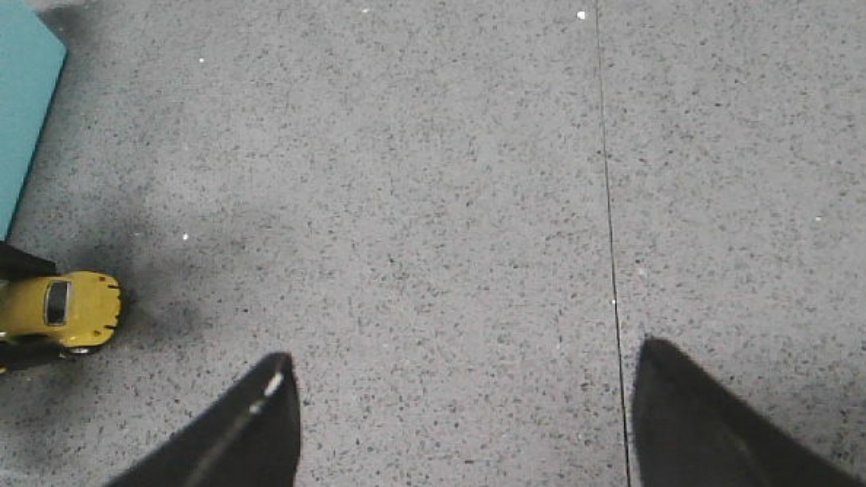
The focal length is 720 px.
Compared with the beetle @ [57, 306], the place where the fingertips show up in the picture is lower.
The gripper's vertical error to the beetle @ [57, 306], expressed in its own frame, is 122 mm down.
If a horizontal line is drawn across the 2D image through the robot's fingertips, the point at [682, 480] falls below it.
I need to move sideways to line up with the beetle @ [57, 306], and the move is 228 mm to the left.
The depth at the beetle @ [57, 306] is 399 mm.
